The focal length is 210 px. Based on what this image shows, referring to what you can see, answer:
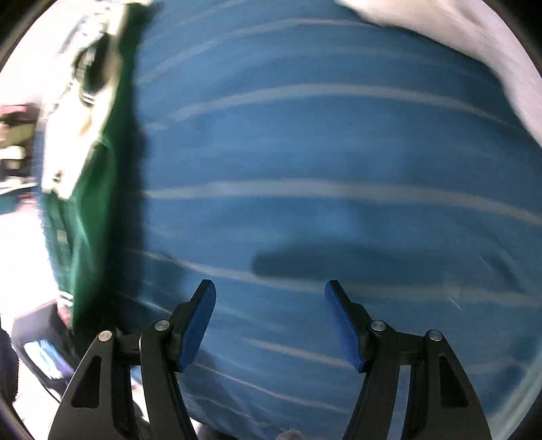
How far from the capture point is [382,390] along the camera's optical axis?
39 mm

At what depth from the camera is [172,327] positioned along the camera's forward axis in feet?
0.230

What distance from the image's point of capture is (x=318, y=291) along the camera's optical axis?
0.139 metres

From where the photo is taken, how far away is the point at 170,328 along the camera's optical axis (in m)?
0.069

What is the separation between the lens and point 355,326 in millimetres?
71

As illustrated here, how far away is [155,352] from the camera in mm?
54

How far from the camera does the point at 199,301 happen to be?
3.58 inches

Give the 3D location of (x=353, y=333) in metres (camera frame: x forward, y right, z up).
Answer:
(0.069, 0.032, -0.041)

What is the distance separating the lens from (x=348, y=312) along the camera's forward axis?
0.081m

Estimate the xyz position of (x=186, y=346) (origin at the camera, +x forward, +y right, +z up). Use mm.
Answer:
(65, -32, -45)

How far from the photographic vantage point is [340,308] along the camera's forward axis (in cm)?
8.6

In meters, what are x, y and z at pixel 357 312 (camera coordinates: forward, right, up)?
(0.080, 0.037, -0.037)

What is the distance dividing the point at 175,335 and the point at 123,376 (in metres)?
0.031
